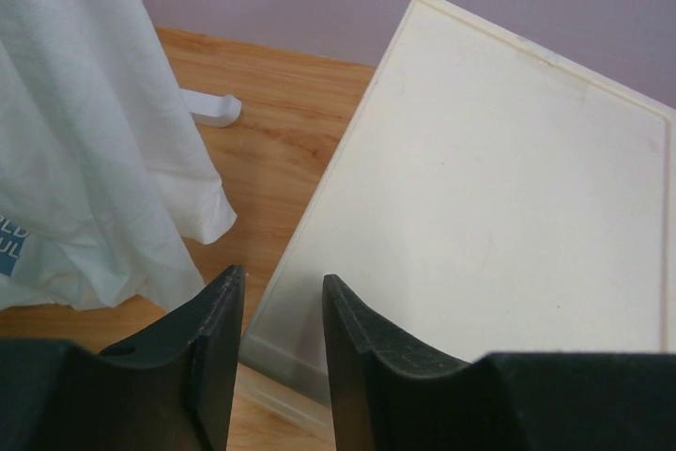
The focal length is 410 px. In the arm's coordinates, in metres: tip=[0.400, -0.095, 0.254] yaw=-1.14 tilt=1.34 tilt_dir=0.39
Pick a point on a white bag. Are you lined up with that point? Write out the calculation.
White bag: at (138, 185)
Where the gripper would land, going straight down: (282, 281)
Gap right in the image ≈ -0.051 m
Gap up in the image ≈ 0.019 m
Image right, in the arm's axes = (cos(yaw), sin(yaw)) = (cos(-1.14), sin(-1.14)) = (0.418, -0.909)
Image up, in the arm's axes = (-sin(yaw), cos(yaw)) = (0.909, 0.418)
Move = gap right × image right + gap up × image up = -0.051 × (0.418, -0.909) + 0.019 × (0.909, 0.418) = (-0.004, 0.054) m
Goal = tip + move = (0.400, -0.095) + (-0.004, 0.054) = (0.396, -0.041) m
Distance to move = √((-0.004)² + 0.054²) = 0.054 m
Lined up (within 0.02 m)? 0.054 ≥ 0.02, so no
